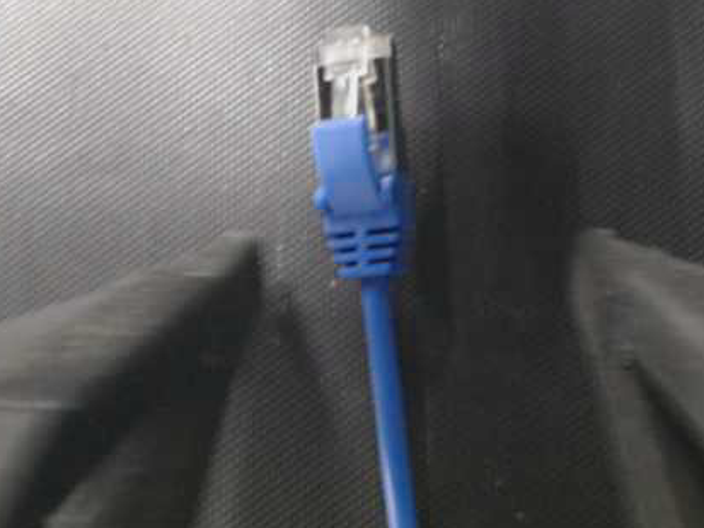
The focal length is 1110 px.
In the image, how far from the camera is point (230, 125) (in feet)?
0.58

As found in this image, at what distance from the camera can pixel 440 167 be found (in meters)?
0.17

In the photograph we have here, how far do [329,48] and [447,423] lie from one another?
58 millimetres

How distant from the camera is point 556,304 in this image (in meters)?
0.17

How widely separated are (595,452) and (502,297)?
0.03 meters

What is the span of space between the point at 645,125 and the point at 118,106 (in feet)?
0.28

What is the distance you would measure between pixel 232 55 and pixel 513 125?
0.05 m

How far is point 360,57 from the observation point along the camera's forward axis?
0.16m

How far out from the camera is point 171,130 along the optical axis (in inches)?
7.06

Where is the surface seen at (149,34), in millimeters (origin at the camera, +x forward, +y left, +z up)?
(183, 33, 38)

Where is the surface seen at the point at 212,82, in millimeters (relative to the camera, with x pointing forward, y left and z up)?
(179, 23, 29)

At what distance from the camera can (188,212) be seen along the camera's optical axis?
0.18 metres

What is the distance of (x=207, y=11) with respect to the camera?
0.596 feet

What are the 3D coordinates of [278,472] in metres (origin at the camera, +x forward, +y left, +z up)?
(0.167, 0.011, -0.031)

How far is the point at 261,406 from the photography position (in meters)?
0.17

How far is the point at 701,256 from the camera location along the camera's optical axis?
16.2 cm

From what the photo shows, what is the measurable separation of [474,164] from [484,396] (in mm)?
35
